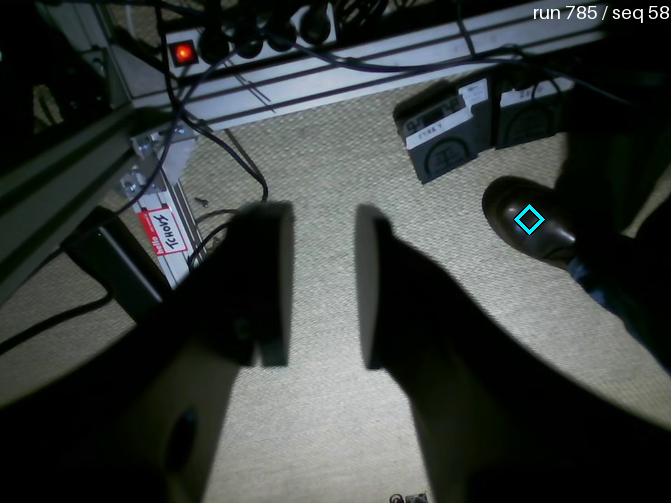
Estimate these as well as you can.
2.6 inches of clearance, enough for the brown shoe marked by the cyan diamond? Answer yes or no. no
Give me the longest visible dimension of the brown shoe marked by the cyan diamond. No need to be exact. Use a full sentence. The maximum extent of the brown shoe marked by the cyan diamond is roughly 7 inches.
